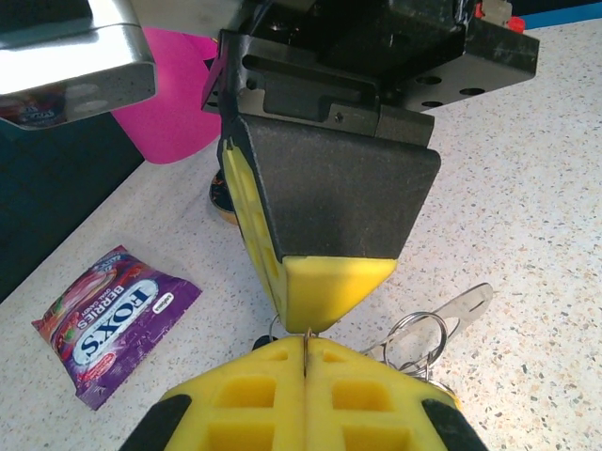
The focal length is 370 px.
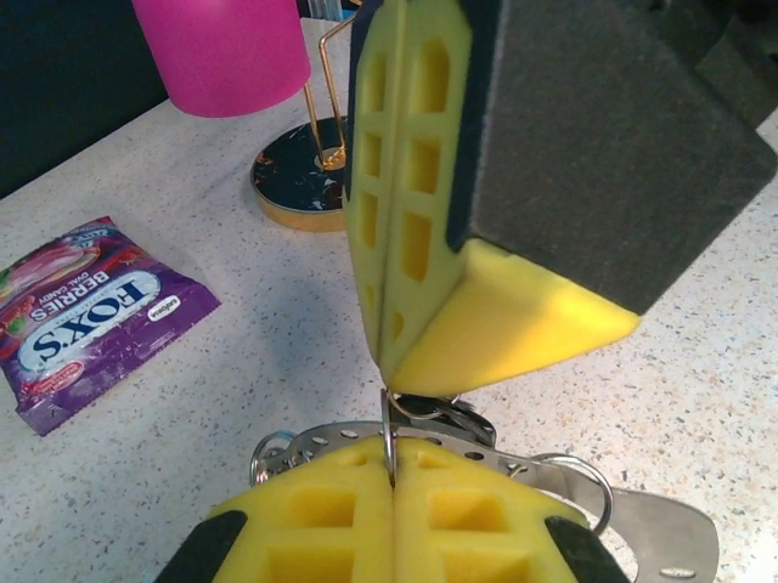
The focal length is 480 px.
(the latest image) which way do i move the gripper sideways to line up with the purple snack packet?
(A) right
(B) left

(B) left

